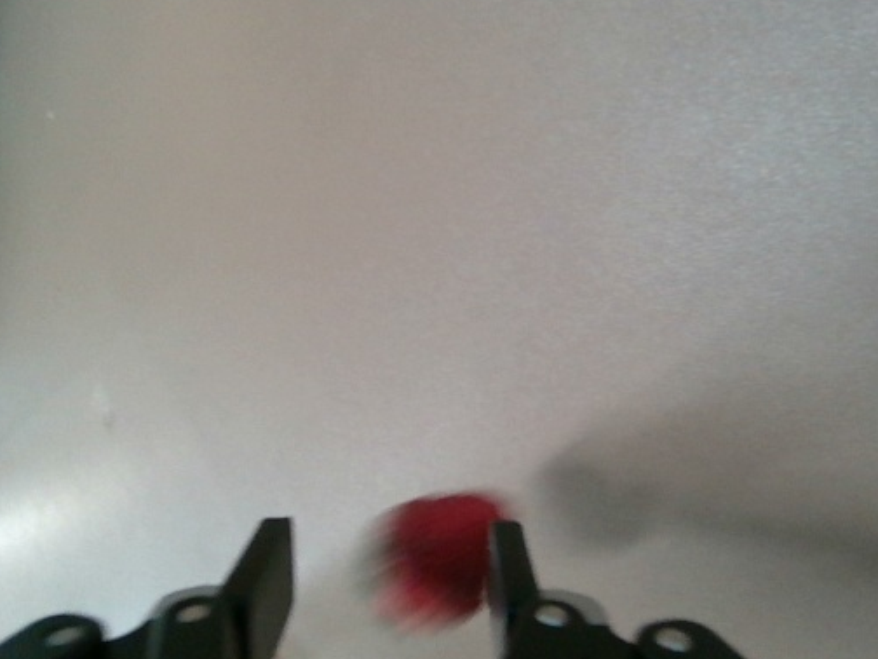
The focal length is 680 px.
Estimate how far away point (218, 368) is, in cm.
33.3
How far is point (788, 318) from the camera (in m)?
0.15
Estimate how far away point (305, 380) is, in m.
0.29
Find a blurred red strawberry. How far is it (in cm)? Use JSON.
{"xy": [434, 560], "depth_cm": 15.6}
